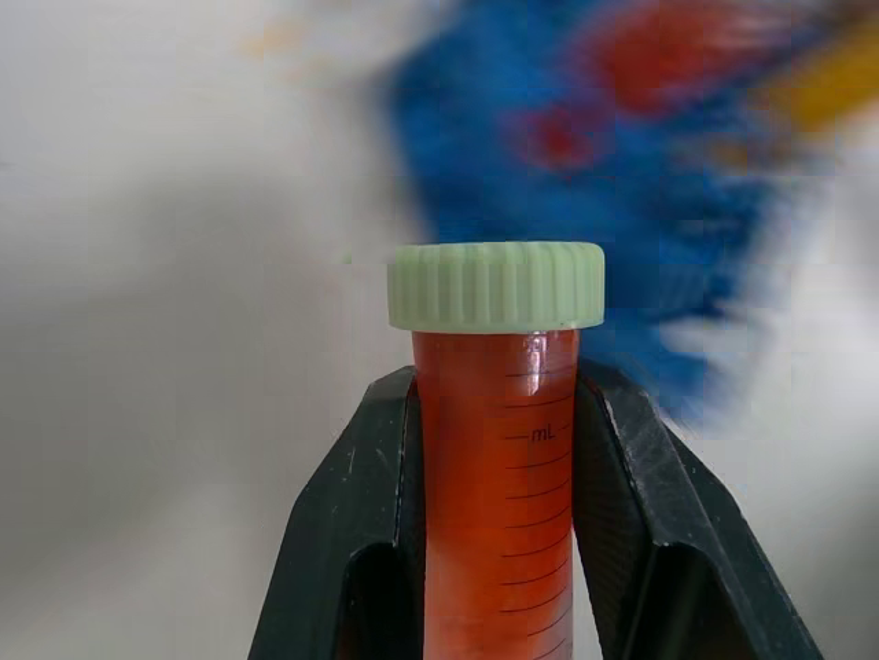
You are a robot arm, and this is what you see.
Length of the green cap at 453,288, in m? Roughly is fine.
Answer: 0.03
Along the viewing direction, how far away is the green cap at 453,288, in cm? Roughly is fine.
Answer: 8
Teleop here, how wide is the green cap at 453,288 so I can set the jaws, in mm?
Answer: 13
